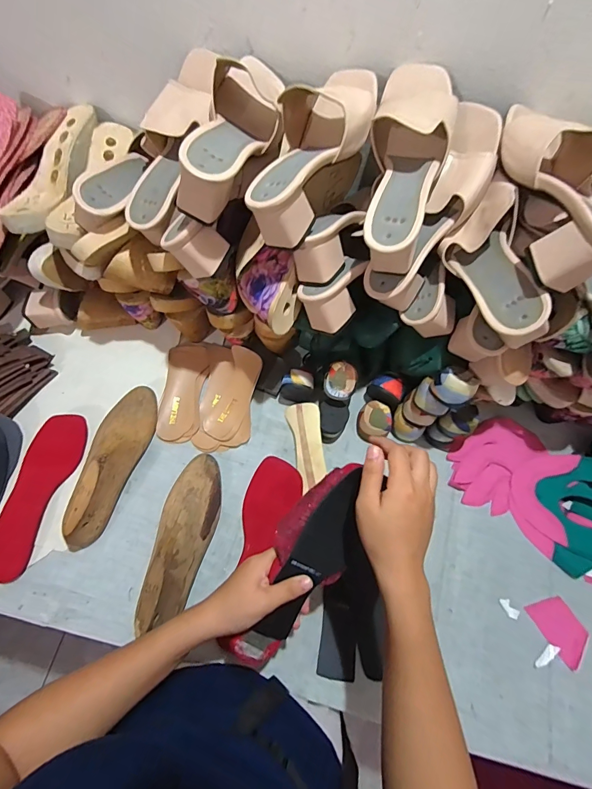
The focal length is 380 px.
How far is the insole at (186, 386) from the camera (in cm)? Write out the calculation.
Edges: (192, 343), (174, 442)
Physical size ≈ 16.6 cm
Size in the image = √((192 − 174)² + (442 − 343)²) = 101 px
Depth = focal length × physical size ÷ size in the image = 380 × 16.6 ÷ 101 = 62.5 cm
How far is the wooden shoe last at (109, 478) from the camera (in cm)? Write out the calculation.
Edges: (150, 388), (67, 546)
Physical size ≈ 25.5 cm
Size in the image = √((150 − 67)² + (546 − 388)²) = 178 px
Depth = focal length × physical size ÷ size in the image = 380 × 25.5 ÷ 178 = 54.4 cm
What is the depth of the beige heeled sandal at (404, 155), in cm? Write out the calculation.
Edges: (428, 64), (376, 273)
Physical size ≈ 23.8 cm
Size in the image = √((428 − 376)² + (273 − 64)²) = 215 px
Depth = focal length × physical size ÷ size in the image = 380 × 23.8 ÷ 215 = 42.1 cm
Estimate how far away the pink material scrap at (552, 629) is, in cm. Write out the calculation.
Edges: (529, 604), (578, 668)
Physical size ≈ 10.7 cm
Size in the image = √((578 − 529)² + (668 − 604)²) = 81 px
Depth = focal length × physical size ÷ size in the image = 380 × 10.7 ÷ 81 = 50.2 cm
